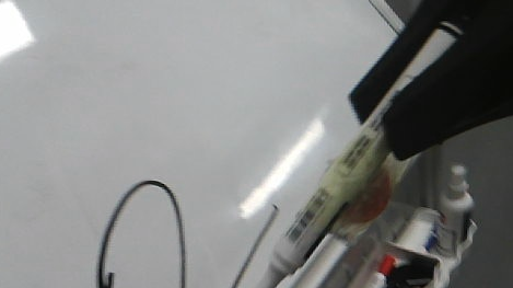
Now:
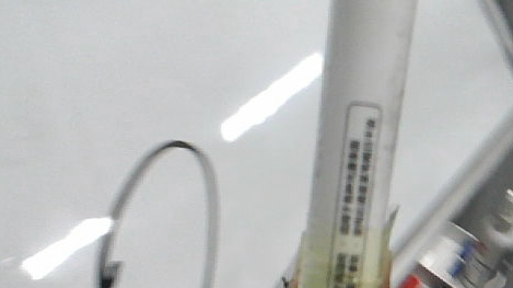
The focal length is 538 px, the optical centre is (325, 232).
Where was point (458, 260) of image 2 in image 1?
[431, 235]
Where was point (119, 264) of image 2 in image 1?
[112, 274]
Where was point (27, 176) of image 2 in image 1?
[34, 223]
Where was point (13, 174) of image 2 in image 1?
[25, 224]
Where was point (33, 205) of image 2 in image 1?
[42, 241]
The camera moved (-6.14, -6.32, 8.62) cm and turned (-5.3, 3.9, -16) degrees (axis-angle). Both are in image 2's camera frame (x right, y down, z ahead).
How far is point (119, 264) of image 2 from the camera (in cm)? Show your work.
In image 1: (112, 274)
Lens distortion: small
Without the rotation = (112, 274) rotated by (5.3, -3.9, 16) degrees = (72, 158)
Disparity in y = 158 - 264 = -106 px
Pixels from centre = 158 - 232 = -74 px
Depth = (focal length * move down - pixels from centre * move ahead) / disparity = (538 * (-6.32) - (-74) * 8.62) / (-106) = (-3400.16 - (-637.88)) / (-106) = -2762.28 / (-106) = 26.1 cm
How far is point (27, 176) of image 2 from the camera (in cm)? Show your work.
In image 1: (34, 223)
Lens distortion: small
Without the rotation = (34, 223) rotated by (5.3, -3.9, 16) degrees = (3, 83)
Disparity in y = 83 - 176 = -93 px
Pixels from centre = 83 - 232 = -149 px
Depth = (focal length * move down - pixels from centre * move ahead) / disparity = (538 * (-6.32) - (-149) * 8.62) / (-93) = (-3400.16 - (-1284.38)) / (-93) = -2115.78 / (-93) = 22.8 cm
